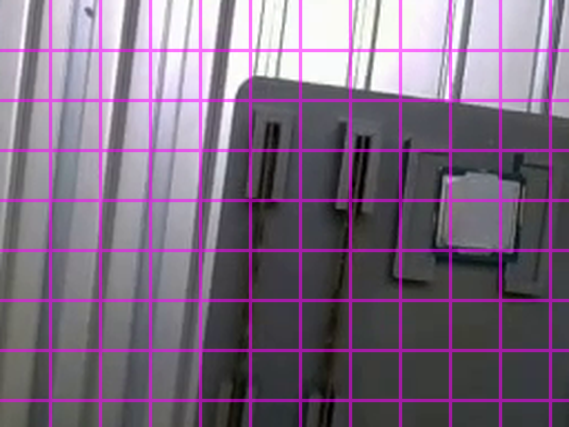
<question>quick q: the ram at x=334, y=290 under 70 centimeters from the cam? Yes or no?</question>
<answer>yes</answer>
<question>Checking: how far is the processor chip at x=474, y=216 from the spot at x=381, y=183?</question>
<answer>~4.0 centimeters</answer>
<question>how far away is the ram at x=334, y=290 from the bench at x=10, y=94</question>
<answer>~15.9 centimeters</answer>
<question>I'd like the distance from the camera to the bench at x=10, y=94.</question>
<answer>~36.7 centimeters</answer>
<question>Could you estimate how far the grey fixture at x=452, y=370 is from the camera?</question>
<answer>~37.5 centimeters</answer>
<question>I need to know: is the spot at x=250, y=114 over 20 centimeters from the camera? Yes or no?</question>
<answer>yes</answer>
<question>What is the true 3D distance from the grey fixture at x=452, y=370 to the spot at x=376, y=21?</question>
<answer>~15.1 centimeters</answer>
